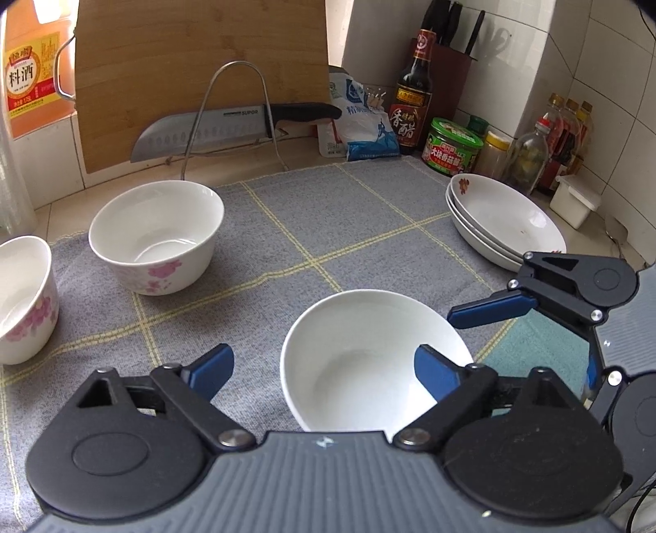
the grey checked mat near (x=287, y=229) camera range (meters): 0.303
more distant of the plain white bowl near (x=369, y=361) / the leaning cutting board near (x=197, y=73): leaning cutting board
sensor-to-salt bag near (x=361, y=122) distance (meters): 0.439
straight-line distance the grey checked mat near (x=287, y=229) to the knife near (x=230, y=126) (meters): 0.156
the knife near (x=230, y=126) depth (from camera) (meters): 0.326
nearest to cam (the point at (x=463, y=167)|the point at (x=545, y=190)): point at (x=463, y=167)
